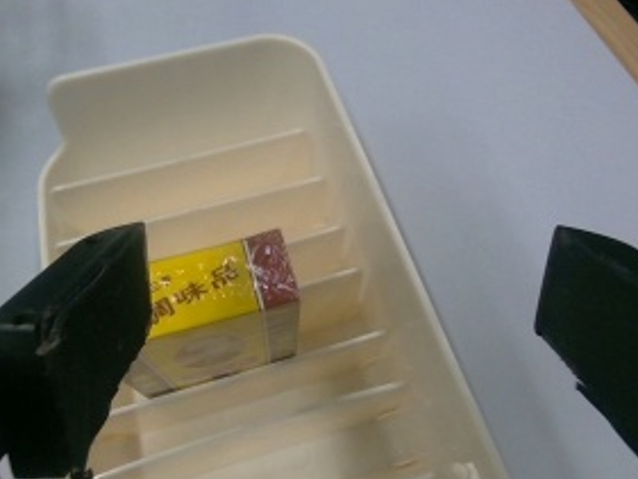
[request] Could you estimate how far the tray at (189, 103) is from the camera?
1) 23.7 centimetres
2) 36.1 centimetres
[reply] 1
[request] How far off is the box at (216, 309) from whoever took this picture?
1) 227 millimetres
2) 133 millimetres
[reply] 2
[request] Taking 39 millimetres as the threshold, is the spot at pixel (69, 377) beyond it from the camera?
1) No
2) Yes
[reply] 2
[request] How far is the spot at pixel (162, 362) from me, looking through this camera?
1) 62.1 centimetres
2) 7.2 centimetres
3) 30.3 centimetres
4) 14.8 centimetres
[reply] 4
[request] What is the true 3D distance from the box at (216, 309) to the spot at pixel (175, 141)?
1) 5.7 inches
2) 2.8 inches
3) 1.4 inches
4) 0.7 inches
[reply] 1
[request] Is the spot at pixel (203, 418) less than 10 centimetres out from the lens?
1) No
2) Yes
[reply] 1
